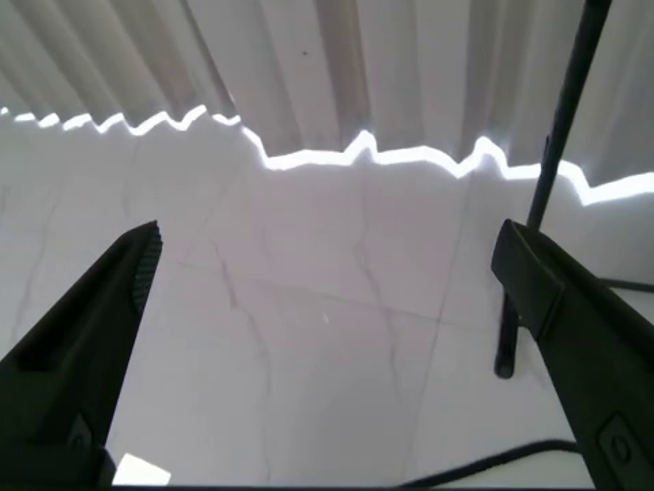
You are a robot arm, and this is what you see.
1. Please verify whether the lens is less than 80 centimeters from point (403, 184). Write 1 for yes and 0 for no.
0
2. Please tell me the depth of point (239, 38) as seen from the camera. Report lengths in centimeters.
115.3 centimeters
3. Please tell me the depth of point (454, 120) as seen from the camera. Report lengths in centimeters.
121.0 centimeters
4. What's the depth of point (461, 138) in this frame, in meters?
1.247 meters
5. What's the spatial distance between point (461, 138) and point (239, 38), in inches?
25.8 inches
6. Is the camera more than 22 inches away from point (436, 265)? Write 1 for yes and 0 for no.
1
